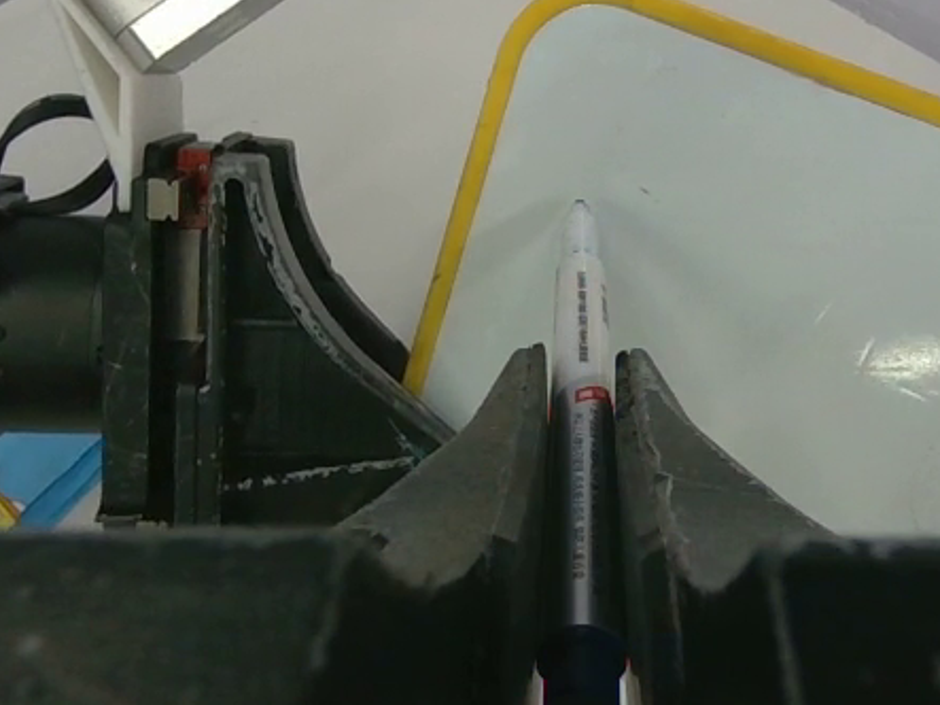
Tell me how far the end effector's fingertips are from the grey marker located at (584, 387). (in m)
0.013 meters

